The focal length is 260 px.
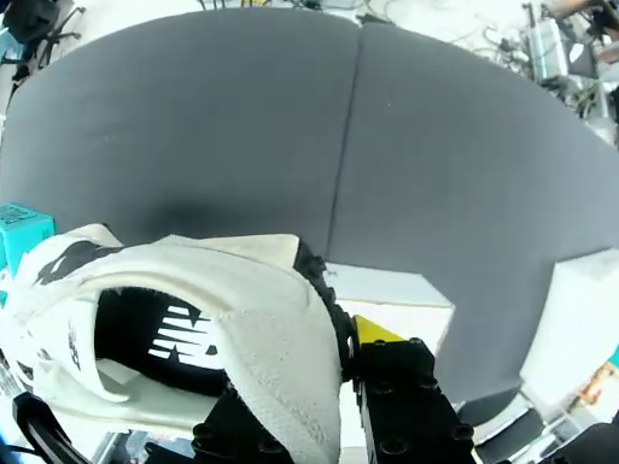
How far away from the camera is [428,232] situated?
1.081ft

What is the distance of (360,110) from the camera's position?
0.299m

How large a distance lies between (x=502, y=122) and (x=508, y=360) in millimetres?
499

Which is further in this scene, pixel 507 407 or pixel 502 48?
pixel 502 48

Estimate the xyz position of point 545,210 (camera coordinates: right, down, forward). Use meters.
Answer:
(0.429, -0.034, 0.315)

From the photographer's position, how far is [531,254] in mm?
332

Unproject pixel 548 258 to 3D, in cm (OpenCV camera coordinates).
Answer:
(46.3, 6.0, 33.3)

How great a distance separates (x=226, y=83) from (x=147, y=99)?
0.459ft

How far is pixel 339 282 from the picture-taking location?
0.281 meters

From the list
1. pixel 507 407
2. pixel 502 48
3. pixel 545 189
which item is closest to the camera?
pixel 545 189

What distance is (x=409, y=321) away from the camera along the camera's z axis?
0.251 meters

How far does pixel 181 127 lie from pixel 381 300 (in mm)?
344

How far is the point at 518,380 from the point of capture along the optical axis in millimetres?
399

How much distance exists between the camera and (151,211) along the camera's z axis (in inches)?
13.20

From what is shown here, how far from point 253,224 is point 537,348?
2.135 ft

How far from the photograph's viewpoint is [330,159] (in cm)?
31.4

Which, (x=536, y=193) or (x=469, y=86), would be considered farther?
(x=536, y=193)

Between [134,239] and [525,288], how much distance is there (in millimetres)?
698

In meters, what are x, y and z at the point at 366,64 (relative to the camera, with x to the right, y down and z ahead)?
(0.072, -0.227, 0.285)

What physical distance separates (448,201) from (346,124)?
178 millimetres

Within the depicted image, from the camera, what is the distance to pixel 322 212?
12.92 inches

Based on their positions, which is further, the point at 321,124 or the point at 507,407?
the point at 507,407

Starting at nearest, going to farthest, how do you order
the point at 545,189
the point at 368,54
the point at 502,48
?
the point at 368,54 → the point at 545,189 → the point at 502,48
